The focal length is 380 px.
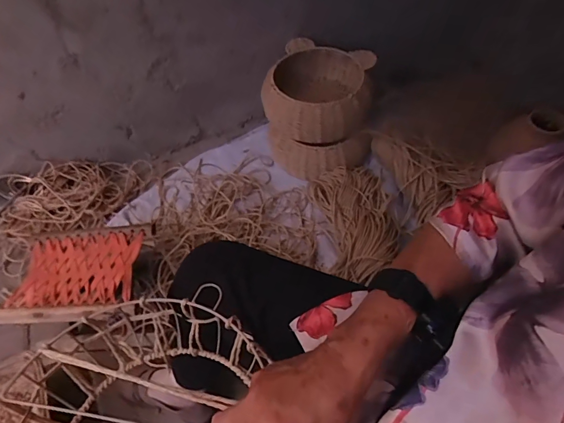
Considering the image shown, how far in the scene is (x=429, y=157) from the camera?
1.076 m

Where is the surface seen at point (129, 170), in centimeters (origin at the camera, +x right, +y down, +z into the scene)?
(-50.4, -13.4, 127.3)

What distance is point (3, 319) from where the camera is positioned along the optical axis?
0.768m

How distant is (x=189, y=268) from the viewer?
472mm

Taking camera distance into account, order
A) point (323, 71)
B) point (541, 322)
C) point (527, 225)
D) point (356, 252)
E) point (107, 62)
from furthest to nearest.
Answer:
1. point (323, 71)
2. point (107, 62)
3. point (356, 252)
4. point (527, 225)
5. point (541, 322)

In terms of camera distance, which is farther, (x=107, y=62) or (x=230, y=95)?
(x=230, y=95)

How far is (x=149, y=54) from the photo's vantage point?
106.6 centimetres

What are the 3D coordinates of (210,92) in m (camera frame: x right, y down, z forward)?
(-0.231, -0.386, 1.251)

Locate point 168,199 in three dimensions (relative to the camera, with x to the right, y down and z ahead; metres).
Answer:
(-0.354, -0.037, 1.198)

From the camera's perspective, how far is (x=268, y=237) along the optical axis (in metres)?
1.029

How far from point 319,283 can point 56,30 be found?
912 millimetres

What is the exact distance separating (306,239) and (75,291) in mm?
570

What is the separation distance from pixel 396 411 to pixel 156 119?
45.57 inches

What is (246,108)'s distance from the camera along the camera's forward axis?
4.467 feet

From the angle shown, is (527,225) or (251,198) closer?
(527,225)

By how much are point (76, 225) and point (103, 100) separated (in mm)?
372

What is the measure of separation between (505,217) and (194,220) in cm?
90.4

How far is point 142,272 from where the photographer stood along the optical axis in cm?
97.8

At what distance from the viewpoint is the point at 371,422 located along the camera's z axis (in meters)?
0.337

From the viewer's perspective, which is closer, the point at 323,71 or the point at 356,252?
the point at 356,252

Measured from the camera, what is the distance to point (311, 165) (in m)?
1.188

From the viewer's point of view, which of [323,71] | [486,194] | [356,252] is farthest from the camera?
[323,71]

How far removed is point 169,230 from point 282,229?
0.318 meters
